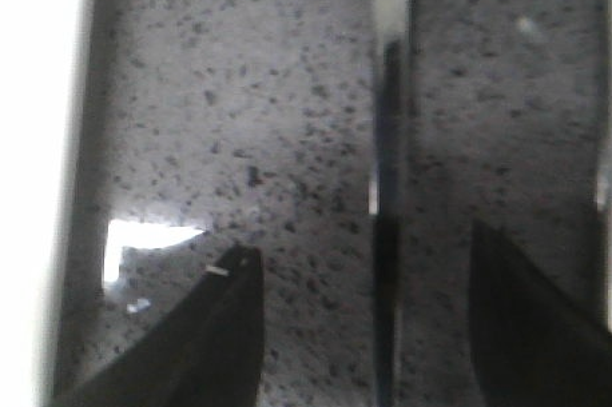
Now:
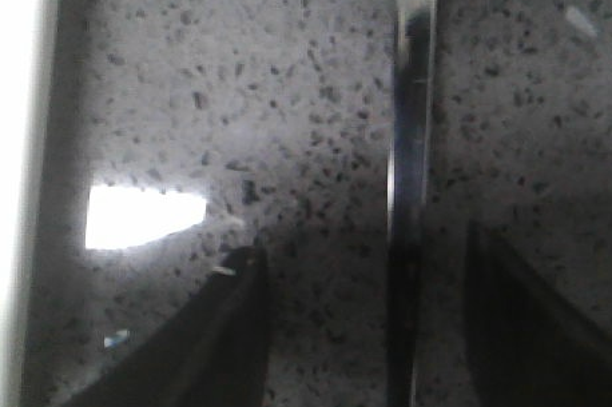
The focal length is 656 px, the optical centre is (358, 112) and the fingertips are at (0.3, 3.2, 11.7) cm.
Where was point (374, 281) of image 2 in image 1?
[362, 255]
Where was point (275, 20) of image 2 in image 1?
[274, 29]
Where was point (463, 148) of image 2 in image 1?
[435, 138]
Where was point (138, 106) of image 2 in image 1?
[157, 102]
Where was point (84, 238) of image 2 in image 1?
[111, 217]
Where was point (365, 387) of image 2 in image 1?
[356, 349]
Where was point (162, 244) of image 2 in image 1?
[179, 222]
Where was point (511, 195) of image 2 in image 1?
[478, 178]
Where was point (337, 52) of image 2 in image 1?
[326, 56]
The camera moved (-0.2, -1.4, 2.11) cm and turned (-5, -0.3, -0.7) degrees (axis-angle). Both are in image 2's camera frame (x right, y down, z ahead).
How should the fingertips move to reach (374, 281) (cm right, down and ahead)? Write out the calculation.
In image 1: (362, 255)
Lens distortion: small
Corrected for the turn = (362, 255) rotated by (5, 0.3, 0.7) degrees = (364, 196)
Parallax in y = 196 - 281 = -85 px
Pixels from centre = 196 - 112 = 84 px
Depth = (focal length × move down - pixels from centre × move ahead) / parallax = (656 × (-1.4) - 84 × 2.11) / (-85) = (-918.4 - 177.24) / (-85) = -1095.64 / (-85) = 12.9 cm
Right of the camera = (x - centre x) × depth / focal length = (374 - 358) × 12.9 / 656 = 0.3 cm
Down from the camera = (y - centre y) × depth / focal length = (281 - 112) × 12.9 / 656 = 3.3 cm
From the fingertips = (right, down, depth) - fingertips = (0.3, 3.3, 12.9) - (0.3, 3.2, 11.7) = (0.0, 0.1, 1.2) cm
Between the fingers? maybe
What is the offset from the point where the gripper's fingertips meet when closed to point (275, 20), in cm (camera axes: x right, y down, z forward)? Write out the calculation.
In image 1: (274, 29)
Lens distortion: small
Corrected for the turn = (274, 29) rotated by (5, 0.3, 0.7) degrees = (278, -31)
Parallax in y = -31 - 20 = -51 px
Pixels from centre = -31 - 112 = -143 px
Depth = (focal length × move down - pixels from centre × move ahead) / parallax = (656 × (-1.4) - (-143) × 2.11) / (-51) = (-918.4 - (-301.73)) / (-51) = -616.67 / (-51) = 12.1 cm
Right of the camera = (x - centre x) × depth / focal length = (275 - 358) × 12.1 / 656 = -1.5 cm
Down from the camera = (y - centre y) × depth / focal length = (20 - 112) × 12.1 / 656 = -1.7 cm
From the fingertips = (right, down, depth) - fingertips = (-1.5, -1.7, 12.1) - (0.3, 3.2, 11.7) = (-1.8, -4.9, 0.4) cm
Between the fingers? no
